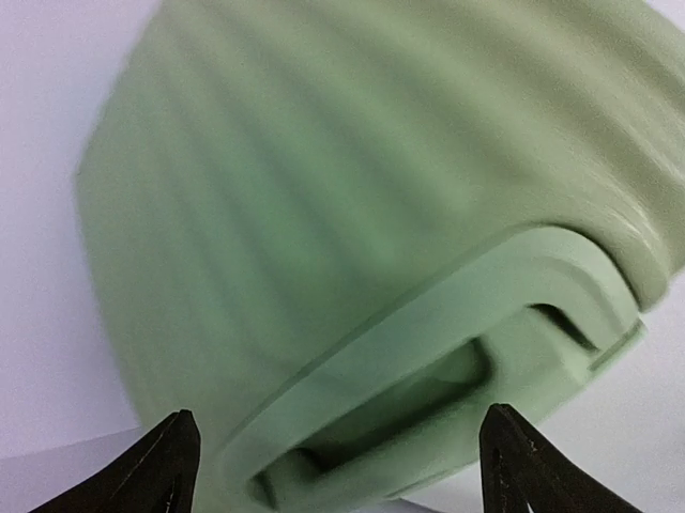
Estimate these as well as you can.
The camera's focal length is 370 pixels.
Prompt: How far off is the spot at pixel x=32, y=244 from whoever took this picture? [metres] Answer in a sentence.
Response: From where the picture was taken, the spot at pixel x=32, y=244 is about 0.346 m away.

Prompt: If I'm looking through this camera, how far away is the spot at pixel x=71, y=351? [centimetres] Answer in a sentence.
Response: In camera coordinates, the spot at pixel x=71, y=351 has a depth of 39.0 cm.

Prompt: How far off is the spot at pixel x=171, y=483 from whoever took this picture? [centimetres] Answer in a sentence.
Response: The camera is separated from the spot at pixel x=171, y=483 by 7.9 cm.

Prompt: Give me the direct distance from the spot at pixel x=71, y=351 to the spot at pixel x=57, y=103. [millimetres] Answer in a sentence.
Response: A straight line from the spot at pixel x=71, y=351 to the spot at pixel x=57, y=103 would be 329 mm long.

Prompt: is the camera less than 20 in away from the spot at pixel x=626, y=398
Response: Yes

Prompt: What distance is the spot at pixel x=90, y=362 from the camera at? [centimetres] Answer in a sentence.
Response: Relative to the camera, the spot at pixel x=90, y=362 sits at a depth of 41.5 cm.

